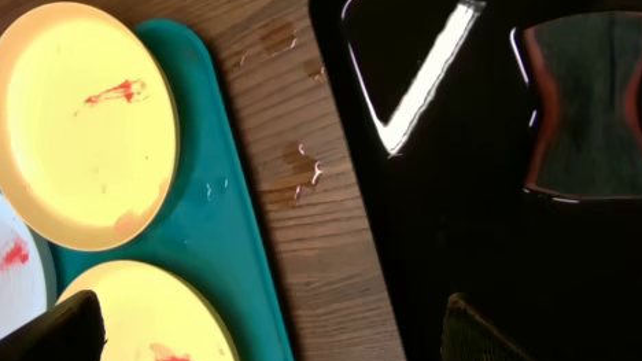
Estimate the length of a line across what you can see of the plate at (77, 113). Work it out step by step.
Actual span ~ 18.4 cm
Edges: (23, 16), (133, 237)
Apparent span = sqrt((133 - 23)**2 + (237 - 16)**2) = 247 px
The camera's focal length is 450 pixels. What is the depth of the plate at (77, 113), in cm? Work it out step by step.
Depth = focal length * actual span / apparent span = 450 * 18.4 / 247 = 33.5 cm
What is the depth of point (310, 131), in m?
0.29
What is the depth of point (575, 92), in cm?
21.6
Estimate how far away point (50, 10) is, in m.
0.32
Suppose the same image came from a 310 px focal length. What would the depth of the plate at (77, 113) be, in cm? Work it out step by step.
Depth = focal length * actual span / apparent span = 310 * 18.4 / 247 = 23.1 cm
